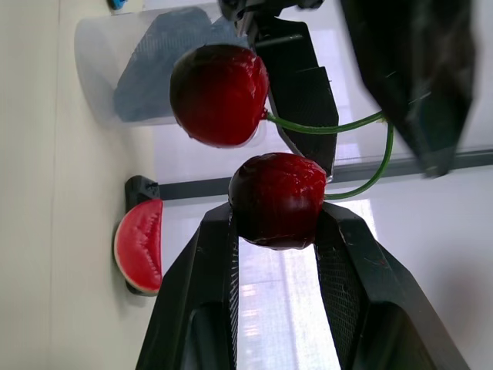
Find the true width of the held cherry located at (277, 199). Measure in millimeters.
~28 millimetres.
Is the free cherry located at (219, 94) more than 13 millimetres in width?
Yep.
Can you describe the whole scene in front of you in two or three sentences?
My black gripper fingers reach in from the bottom and are around one cherry of a glossy red pair joined by green stems, while the other cherry is just above it. To the left, a red slice like a watermelon wedge lies on a pale surface, and a clear container with something dark blue-grey in it is near the top. More black mechanical parts come in from the top, against a bright white background crossed by a grey band.
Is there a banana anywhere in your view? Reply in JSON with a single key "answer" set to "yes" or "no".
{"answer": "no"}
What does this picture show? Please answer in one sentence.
Black gripper fingers are around one of two shiny dark red cherries joined by a green stem, with a red melon-like slice off to the left.
